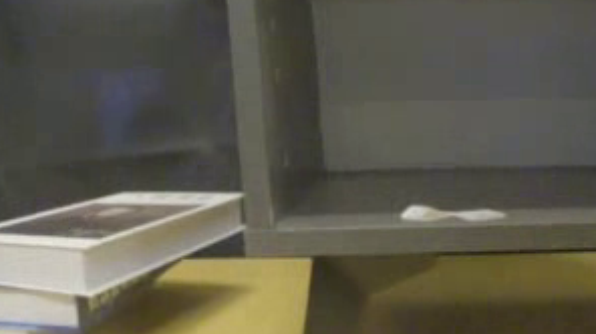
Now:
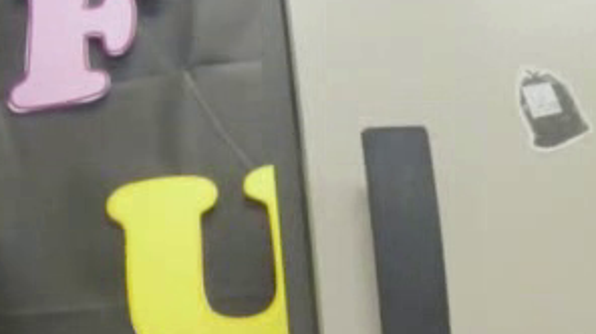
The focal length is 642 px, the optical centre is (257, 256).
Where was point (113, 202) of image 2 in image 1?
out of view
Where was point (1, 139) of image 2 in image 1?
out of view
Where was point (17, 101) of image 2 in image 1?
out of view
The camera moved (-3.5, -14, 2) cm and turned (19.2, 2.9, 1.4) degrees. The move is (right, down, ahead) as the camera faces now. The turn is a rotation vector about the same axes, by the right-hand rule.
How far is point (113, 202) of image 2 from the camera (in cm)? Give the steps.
In image 1: out of view, so can't triangulate
Depth ≈ 40.0 cm
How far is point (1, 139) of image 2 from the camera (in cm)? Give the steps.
In image 1: out of view, so can't triangulate
Depth ≈ 42.0 cm
